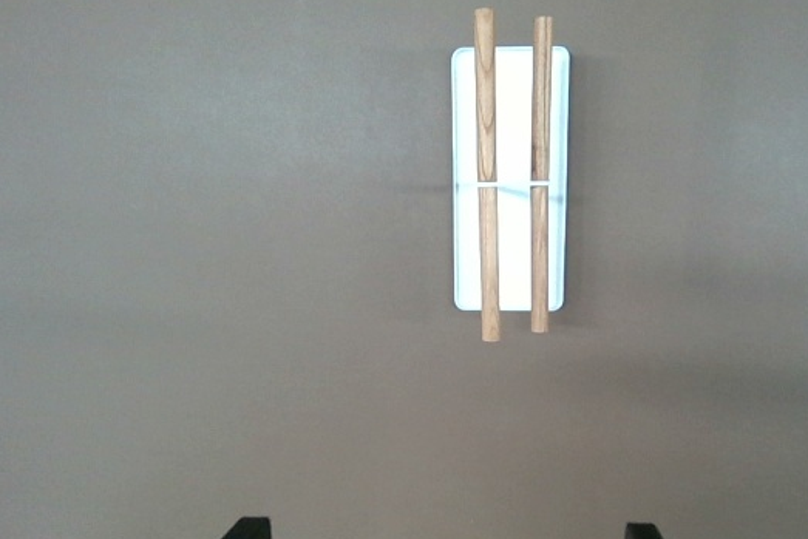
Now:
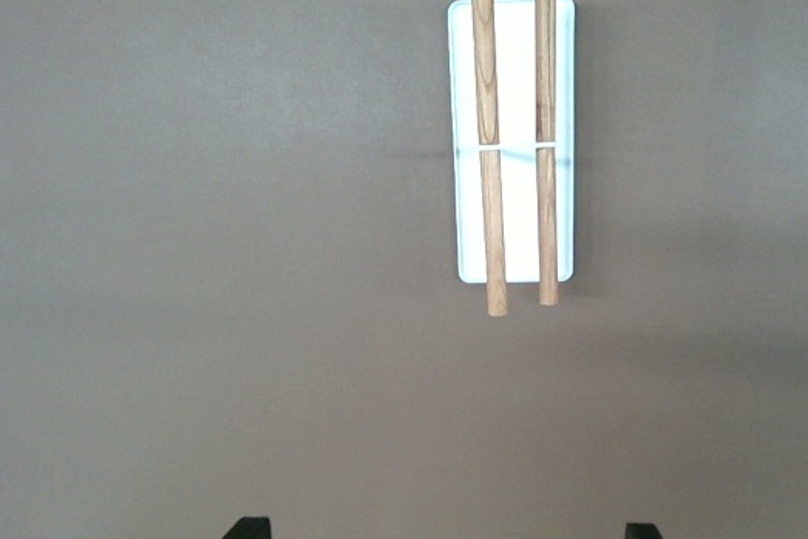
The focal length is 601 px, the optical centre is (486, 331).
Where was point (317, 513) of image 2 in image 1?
[309, 530]
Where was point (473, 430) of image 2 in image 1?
[464, 452]
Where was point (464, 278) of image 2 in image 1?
[459, 305]
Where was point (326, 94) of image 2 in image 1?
[335, 129]
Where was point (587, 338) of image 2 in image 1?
[576, 366]
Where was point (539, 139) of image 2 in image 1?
[534, 178]
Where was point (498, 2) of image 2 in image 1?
[499, 50]
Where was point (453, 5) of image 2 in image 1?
[456, 52]
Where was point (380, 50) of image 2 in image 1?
[387, 90]
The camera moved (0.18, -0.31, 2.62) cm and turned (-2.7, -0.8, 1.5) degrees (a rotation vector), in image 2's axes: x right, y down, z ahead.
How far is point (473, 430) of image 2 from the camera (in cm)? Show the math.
Same point in image 1: (464, 452)
Lens distortion: small
Without the rotation = (464, 452) rotated by (2.7, 0.8, -1.5) degrees = (475, 423)
Parallax in y = 423 − 430 = -7 px, too small to triangulate
Estimated depth ≈ 61.4 cm
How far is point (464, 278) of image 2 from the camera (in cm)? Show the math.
Same point in image 1: (459, 305)
Lens distortion: small
Without the rotation = (459, 305) rotated by (2.7, 0.8, -1.5) degrees = (466, 277)
Parallax in x = 466 − 464 = 2 px, too small to triangulate
Estimated depth ≈ 56.3 cm
